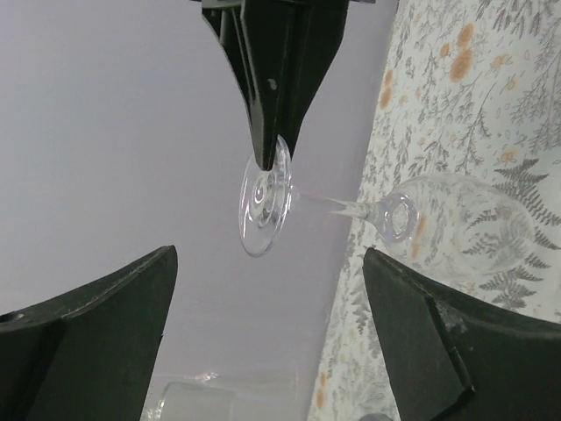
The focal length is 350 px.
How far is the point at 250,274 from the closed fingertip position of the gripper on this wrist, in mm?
570

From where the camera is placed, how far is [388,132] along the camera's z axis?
606 millimetres

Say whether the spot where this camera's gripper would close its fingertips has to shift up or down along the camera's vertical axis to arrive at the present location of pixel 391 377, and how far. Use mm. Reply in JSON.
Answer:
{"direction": "down", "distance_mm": 38}

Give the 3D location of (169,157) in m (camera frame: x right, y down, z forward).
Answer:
(-0.197, -0.107, 0.651)

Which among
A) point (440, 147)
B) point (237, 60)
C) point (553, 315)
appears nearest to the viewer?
point (237, 60)

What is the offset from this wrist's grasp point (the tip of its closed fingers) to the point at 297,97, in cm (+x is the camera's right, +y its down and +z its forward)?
(1.3, -7.6, 2.2)

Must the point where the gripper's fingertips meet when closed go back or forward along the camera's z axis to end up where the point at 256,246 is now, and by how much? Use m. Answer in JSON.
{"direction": "forward", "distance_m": 0.037}

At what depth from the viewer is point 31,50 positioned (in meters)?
0.59

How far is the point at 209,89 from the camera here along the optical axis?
0.65 metres

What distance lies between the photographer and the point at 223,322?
0.71m

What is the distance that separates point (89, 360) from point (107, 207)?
0.63 meters

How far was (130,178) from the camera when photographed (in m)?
0.64

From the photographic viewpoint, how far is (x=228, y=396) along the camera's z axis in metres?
0.37

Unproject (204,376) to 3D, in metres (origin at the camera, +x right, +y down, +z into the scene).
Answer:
(-0.146, 0.343, 0.721)

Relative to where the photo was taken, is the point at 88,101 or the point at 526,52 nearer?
the point at 526,52

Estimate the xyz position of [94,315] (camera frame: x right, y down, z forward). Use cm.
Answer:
(-4.2, 2.4, 8.1)

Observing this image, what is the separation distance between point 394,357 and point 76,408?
92 millimetres

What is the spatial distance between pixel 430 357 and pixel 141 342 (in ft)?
0.28

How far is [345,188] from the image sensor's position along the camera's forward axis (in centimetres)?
71.6

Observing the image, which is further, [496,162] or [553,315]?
[496,162]

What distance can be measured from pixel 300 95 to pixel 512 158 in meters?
0.28

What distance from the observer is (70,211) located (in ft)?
2.07

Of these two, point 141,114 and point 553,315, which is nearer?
point 553,315

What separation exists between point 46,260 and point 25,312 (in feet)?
2.20

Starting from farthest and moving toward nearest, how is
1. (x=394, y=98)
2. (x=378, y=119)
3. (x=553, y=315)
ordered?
(x=378, y=119) > (x=394, y=98) > (x=553, y=315)

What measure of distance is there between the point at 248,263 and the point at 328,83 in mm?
396

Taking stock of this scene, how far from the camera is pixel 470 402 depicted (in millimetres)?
72
